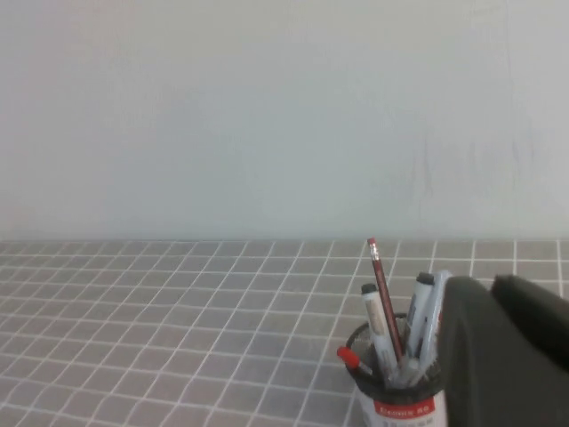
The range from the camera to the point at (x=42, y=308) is 86.4cm.
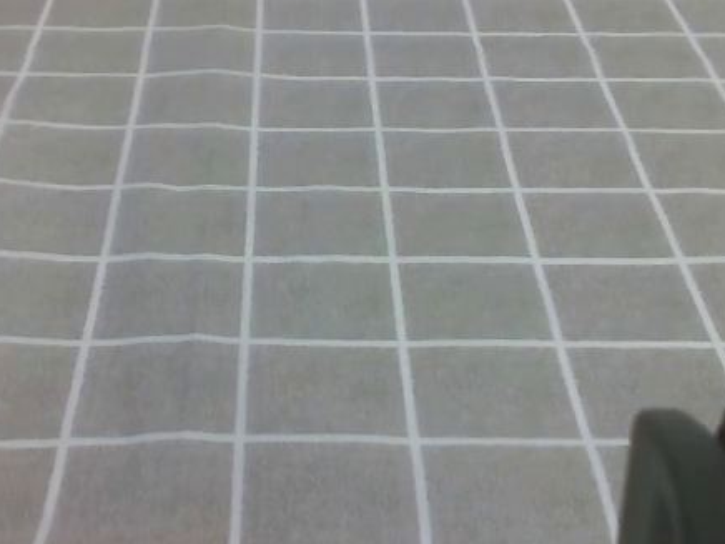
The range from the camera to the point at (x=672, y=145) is 40.0cm.
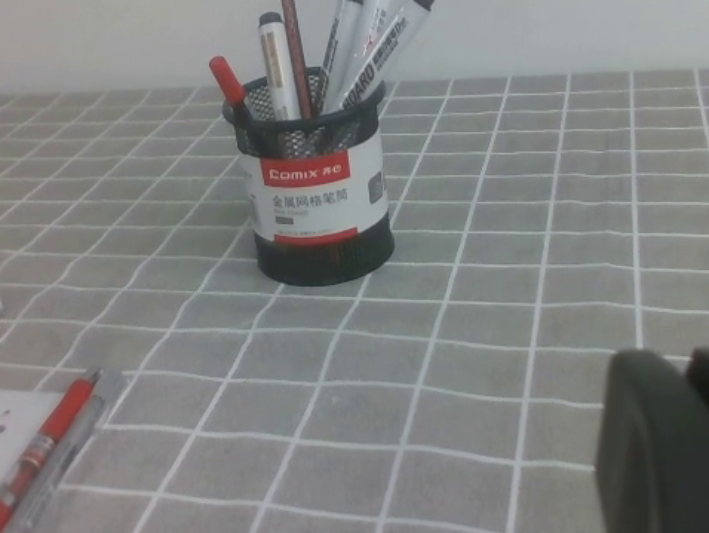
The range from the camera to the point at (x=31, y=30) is 88.4cm.
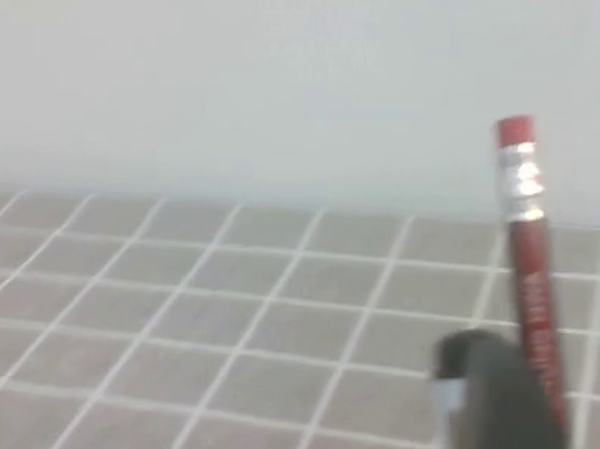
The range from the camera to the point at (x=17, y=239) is 54.4cm.
